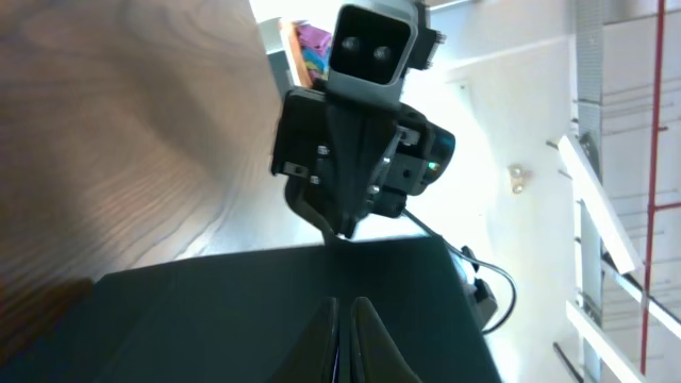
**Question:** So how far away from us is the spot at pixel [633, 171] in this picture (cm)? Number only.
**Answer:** 273.1

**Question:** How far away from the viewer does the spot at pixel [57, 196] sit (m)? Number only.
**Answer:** 0.251

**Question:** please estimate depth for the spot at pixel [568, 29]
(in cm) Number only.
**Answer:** 271.7

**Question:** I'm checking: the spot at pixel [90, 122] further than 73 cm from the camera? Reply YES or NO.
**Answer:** NO.

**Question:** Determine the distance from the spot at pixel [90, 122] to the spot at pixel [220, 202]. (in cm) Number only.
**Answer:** 21.5

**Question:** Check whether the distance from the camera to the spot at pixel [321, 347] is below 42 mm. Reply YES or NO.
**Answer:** NO.

